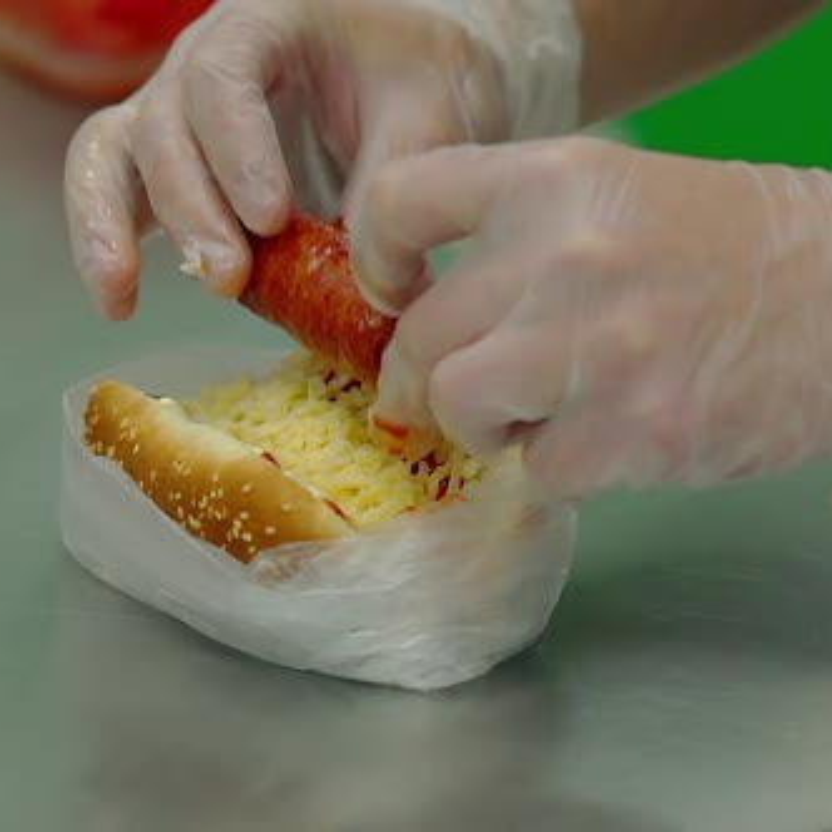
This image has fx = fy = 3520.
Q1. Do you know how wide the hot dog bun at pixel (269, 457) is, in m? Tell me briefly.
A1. 0.07 m

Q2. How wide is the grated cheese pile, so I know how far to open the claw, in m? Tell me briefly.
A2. Somewhere near 0.04 m.

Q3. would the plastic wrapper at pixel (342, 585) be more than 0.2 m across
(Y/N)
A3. N.

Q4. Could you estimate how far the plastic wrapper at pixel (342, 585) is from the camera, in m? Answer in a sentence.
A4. I'd say 1.19 m.

